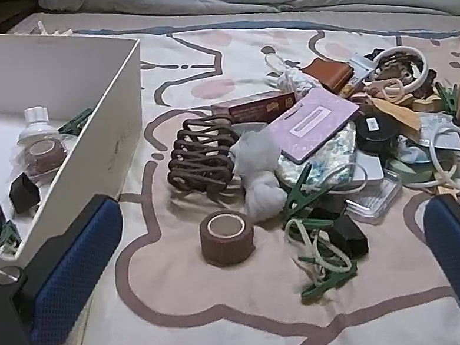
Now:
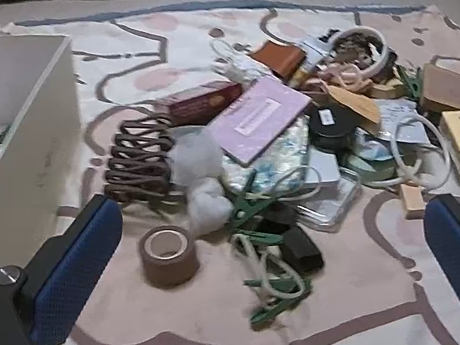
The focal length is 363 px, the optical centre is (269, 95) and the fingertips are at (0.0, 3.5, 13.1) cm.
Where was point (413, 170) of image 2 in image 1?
[449, 174]
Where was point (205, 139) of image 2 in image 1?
[264, 137]
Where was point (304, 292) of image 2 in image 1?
[352, 271]
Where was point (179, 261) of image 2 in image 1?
[239, 239]
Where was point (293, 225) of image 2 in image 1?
[342, 214]
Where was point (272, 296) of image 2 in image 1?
[324, 270]
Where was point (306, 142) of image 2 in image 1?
[354, 144]
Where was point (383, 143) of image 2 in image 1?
[422, 149]
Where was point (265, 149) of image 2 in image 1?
[317, 148]
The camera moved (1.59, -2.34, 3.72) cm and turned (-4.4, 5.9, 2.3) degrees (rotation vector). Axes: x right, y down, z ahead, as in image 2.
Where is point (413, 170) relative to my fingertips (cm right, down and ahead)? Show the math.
In image 1: (449, 174)
Lens distortion: too large to triangulate
Depth ~ 32.3 cm
Right of the camera ~ 13.8 cm
Down from the camera ~ 7.2 cm
From the fingertips = (right, down, depth) - fingertips = (13.8, 7.2, 32.3) - (0.0, 3.5, 13.1) = (13.8, 3.7, 19.2) cm
If I closed now, would that point be between the fingertips? no
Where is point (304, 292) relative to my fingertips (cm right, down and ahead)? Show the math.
In image 1: (352, 271)
Lens distortion: noticeable, but triangulation still works here
Corrected for the turn = (352, 271) rotated by (4.4, -5.9, -2.3) degrees = (317, 232)
Shift in y = 232 - 292 = -60 px
Pixels from centre = 232 - 95 = 137 px
Depth = (focal length * move down - pixels from centre * move ahead) / shift = (363 * (-2.34) - 137 * 3.72) / (-60) = (-849.42 - 509.64) / (-60) = -1359.06 / (-60) = 22.7 cm
Right of the camera ~ 2.5 cm
Down from the camera ~ 13.8 cm
From the fingertips = (right, down, depth) - fingertips = (2.5, 13.8, 22.7) - (0.0, 3.5, 13.1) = (2.5, 10.3, 9.6) cm
If I closed now, would that point be between the fingertips? no
